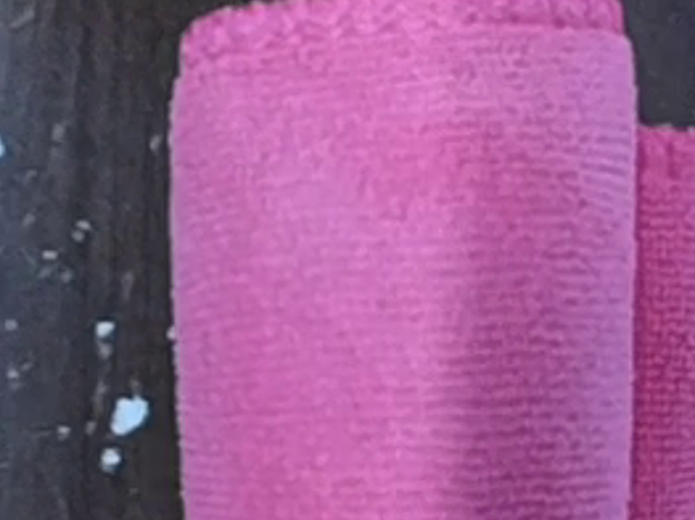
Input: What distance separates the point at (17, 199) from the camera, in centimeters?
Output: Somewhere near 11.3cm.
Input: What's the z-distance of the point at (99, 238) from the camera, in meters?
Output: About 0.115m.
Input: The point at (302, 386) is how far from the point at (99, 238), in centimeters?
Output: I get 5.3cm.
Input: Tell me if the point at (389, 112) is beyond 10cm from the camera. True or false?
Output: false
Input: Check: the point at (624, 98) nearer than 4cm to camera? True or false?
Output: false
